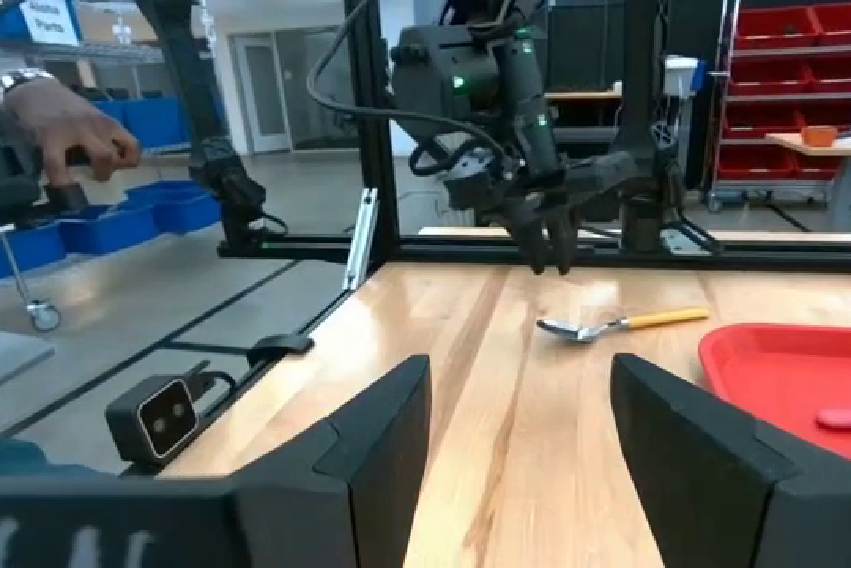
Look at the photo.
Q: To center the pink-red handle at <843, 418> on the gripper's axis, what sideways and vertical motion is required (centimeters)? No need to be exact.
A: right by 25, down by 15
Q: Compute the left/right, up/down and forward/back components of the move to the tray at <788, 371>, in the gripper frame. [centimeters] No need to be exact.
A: right by 25, down by 16, forward by 27
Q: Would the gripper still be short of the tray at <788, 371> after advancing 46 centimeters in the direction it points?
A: No
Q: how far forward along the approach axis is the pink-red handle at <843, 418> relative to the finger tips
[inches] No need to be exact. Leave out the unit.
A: 8
